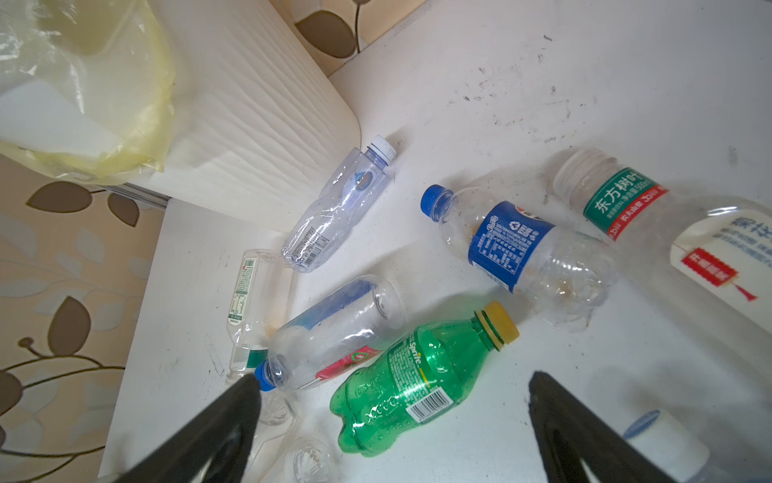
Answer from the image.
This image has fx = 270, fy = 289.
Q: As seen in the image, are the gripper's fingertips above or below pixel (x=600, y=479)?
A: above
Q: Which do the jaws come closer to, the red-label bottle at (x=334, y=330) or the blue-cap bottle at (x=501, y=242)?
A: blue-cap bottle
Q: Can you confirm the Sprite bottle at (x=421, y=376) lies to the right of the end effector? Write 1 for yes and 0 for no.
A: 1
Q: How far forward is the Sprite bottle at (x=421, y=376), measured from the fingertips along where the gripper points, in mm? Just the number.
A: 72
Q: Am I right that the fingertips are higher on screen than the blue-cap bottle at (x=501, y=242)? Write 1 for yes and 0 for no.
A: 0
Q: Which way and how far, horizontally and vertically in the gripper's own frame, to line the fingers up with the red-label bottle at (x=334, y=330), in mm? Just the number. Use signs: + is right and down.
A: [-53, 91]
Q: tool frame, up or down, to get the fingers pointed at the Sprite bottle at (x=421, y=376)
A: down
